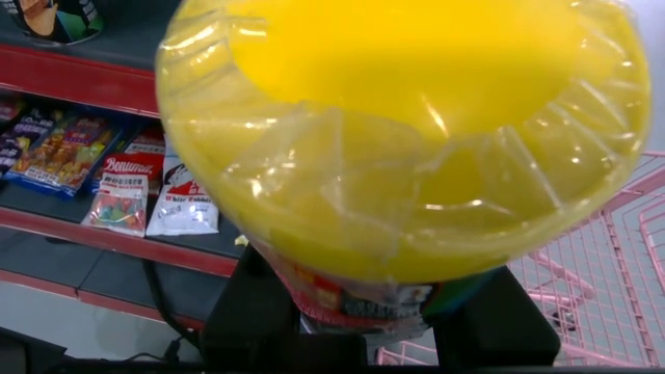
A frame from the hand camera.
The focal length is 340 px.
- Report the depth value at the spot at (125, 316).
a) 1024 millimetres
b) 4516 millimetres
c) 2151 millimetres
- a) 1024 millimetres
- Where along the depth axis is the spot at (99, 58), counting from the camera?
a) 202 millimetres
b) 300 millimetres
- b) 300 millimetres
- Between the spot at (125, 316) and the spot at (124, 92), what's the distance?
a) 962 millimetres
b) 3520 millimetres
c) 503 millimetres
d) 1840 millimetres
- a) 962 millimetres
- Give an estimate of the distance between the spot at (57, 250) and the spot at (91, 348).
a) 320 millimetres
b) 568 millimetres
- a) 320 millimetres
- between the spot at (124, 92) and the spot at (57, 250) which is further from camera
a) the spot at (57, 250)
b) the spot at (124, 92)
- a) the spot at (57, 250)
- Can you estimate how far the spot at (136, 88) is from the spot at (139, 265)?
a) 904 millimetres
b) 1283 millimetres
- a) 904 millimetres
